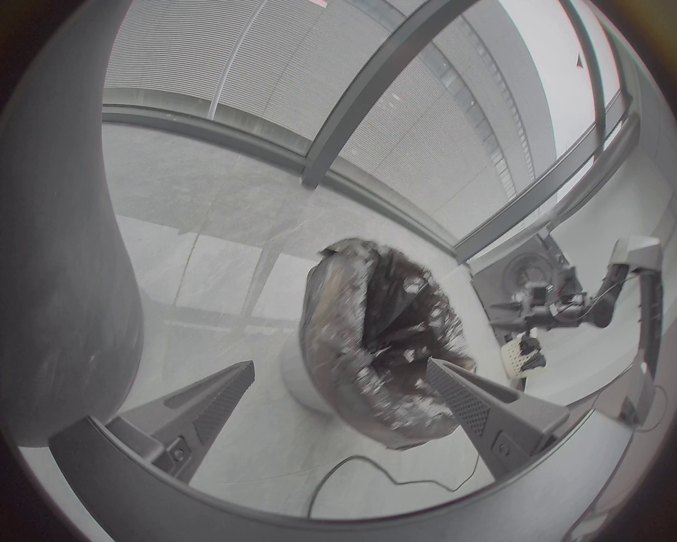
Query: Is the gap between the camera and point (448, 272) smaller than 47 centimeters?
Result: No.
